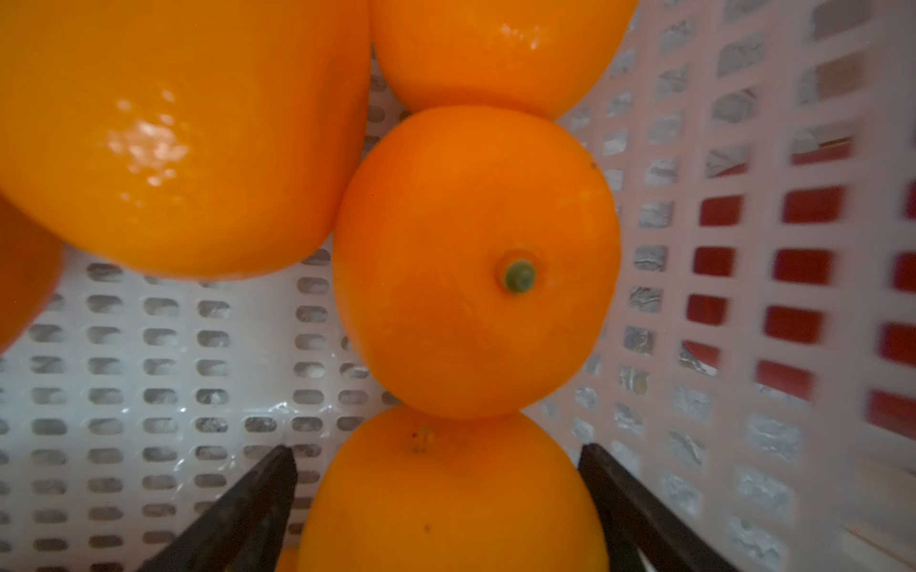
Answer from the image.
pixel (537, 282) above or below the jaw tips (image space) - Above.
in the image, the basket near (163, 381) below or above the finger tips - Above.
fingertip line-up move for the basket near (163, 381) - Left 94mm; up 12mm.
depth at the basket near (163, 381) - 107mm.
